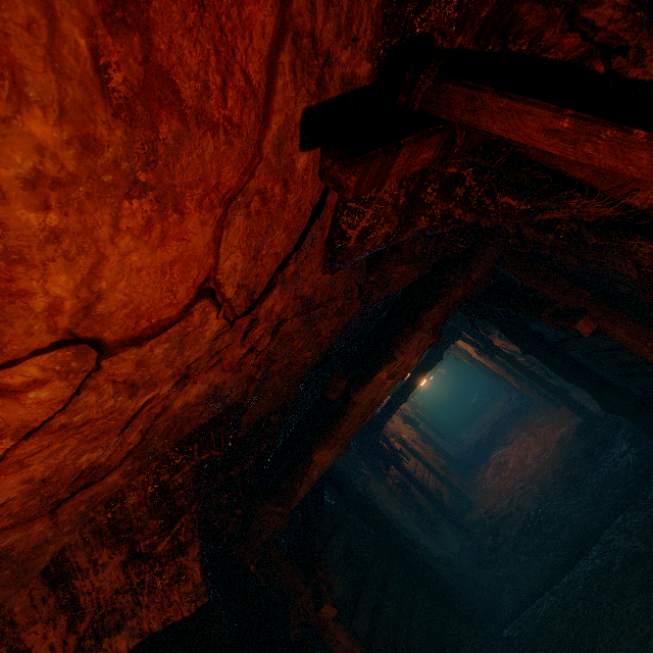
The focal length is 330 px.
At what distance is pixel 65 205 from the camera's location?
0.90 meters

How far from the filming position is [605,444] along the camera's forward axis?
22.9 ft

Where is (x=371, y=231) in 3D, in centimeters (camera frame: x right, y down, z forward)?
(31, -66, 226)

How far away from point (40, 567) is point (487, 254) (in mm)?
4165

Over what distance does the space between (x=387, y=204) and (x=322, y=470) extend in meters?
2.69

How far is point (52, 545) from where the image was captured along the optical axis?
2.14 meters

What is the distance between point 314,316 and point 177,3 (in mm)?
2224

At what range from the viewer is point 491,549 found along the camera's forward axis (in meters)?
7.54

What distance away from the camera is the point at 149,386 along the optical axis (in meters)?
1.69

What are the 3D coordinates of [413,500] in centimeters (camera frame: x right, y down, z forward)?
(249, 497, 932)

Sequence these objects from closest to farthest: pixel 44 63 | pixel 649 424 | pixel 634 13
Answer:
pixel 44 63 → pixel 634 13 → pixel 649 424

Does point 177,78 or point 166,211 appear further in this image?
point 166,211

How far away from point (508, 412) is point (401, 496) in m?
8.43

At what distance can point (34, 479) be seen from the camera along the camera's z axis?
153 cm

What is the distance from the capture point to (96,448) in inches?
68.6

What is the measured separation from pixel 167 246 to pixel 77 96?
1.69 feet

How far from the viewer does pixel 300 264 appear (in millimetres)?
2188

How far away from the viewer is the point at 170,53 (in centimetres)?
89

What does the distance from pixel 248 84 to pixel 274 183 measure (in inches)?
17.1

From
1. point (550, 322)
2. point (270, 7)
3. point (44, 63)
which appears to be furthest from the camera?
point (550, 322)

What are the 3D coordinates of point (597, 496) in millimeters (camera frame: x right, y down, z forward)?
(4910, 3079, 5918)

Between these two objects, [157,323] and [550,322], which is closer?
[157,323]

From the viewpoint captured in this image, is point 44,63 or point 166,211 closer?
point 44,63
